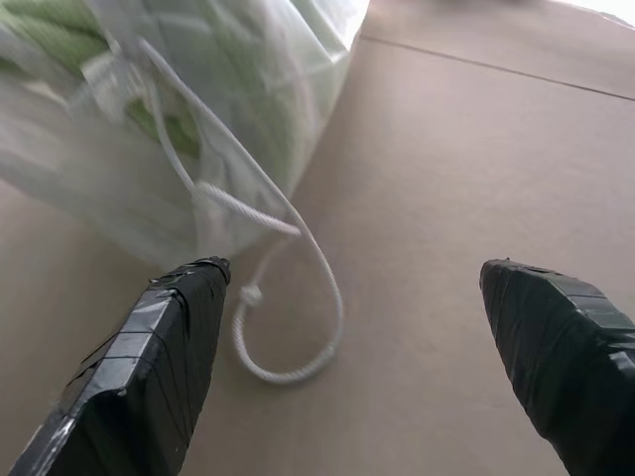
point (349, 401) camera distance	13.2 cm
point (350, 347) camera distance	14.3 cm
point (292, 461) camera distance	12.0 cm
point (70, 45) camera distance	12.3 cm
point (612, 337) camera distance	6.1 cm
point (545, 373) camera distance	7.2 cm
